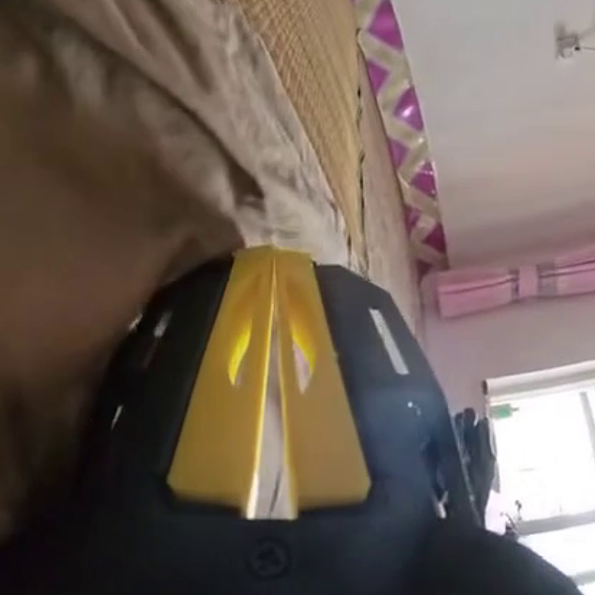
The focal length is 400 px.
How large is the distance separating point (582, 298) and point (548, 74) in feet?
5.398

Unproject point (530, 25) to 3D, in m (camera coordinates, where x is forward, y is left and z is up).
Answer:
(1.771, -1.365, 1.502)

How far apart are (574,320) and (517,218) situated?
87.9 centimetres

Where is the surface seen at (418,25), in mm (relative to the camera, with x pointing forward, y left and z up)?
(1913, -704, 1508)

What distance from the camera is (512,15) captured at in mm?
1753

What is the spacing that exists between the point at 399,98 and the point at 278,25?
2063 mm

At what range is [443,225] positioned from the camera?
3000 millimetres

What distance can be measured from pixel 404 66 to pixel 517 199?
1.337 meters

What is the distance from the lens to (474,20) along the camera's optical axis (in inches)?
72.19

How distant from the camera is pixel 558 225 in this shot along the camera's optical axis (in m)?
2.813

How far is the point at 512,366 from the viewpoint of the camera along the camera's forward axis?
2620mm

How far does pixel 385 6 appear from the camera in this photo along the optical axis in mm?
1851

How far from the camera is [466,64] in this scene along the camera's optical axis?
80.44 inches

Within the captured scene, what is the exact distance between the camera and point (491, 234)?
9.802 feet

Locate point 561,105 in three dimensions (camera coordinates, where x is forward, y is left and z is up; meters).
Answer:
(2.105, -1.709, 1.166)

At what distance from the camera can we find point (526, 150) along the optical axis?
2407 mm
